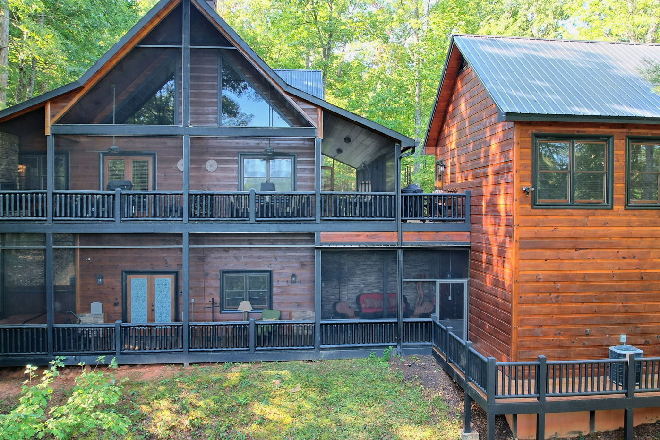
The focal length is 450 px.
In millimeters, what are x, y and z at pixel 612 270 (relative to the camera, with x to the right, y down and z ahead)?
(5749, 1027, 8711)

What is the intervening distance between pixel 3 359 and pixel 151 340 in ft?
10.6

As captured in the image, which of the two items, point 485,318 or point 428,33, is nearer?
point 485,318

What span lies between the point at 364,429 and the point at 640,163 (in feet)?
25.2

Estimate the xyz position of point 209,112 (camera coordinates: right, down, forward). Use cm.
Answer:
(-327, -295, 1271)

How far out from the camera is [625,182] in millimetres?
8721

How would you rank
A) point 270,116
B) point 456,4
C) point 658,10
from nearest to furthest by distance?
point 270,116
point 658,10
point 456,4

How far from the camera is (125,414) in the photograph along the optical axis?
922cm

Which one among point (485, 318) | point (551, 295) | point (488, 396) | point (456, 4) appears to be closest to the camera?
point (488, 396)

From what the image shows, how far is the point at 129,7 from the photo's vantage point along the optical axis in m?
22.0

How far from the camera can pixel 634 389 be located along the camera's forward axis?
7.52m

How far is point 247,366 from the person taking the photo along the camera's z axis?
36.0ft

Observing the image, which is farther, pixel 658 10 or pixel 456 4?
pixel 456 4

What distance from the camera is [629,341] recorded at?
876 centimetres

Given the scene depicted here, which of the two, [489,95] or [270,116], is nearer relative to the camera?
[489,95]

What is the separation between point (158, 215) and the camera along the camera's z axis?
1161 cm

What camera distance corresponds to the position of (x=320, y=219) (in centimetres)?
1148

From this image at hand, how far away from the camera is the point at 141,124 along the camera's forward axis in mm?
12344

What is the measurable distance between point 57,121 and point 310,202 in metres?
6.56

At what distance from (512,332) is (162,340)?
26.7 feet

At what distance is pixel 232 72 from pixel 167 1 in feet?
7.14

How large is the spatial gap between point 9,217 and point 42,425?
7.23m

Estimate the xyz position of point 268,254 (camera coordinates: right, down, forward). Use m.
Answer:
(-1.73, 0.98, 13.22)
